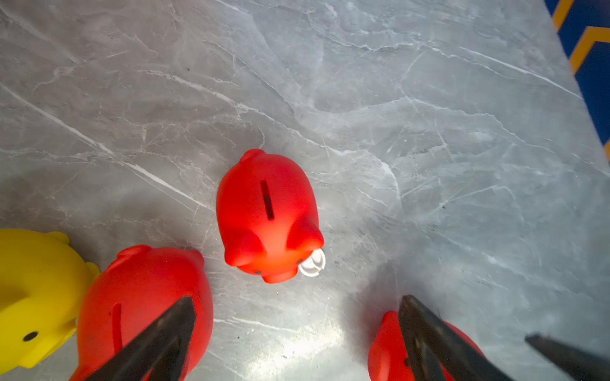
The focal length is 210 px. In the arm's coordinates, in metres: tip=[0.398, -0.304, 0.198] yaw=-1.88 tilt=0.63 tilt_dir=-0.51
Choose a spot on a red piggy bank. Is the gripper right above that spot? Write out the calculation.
Red piggy bank: at (265, 200)
Where the gripper would land: (283, 265)
Offset right in the image ~ -0.017 m
Offset up in the image ~ 0.052 m
Image right, in the arm's axes = (cos(yaw), sin(yaw)) = (cos(-1.88), sin(-1.88)) = (-0.304, -0.953)
Image up, in the arm's axes = (-sin(yaw), cos(yaw)) = (0.953, -0.304)
Move = offset right * image right + offset up * image up = -0.017 * (-0.304, -0.953) + 0.052 * (0.953, -0.304) = (0.055, 0.000) m
Target = tip + move = (0.398, -0.304) + (0.055, 0.000) = (0.453, -0.304) m
Distance to move = sqrt(0.055**2 + 0.000**2) = 0.055 m
Lined up (within 0.02 m)? 0.055 >= 0.02, so no
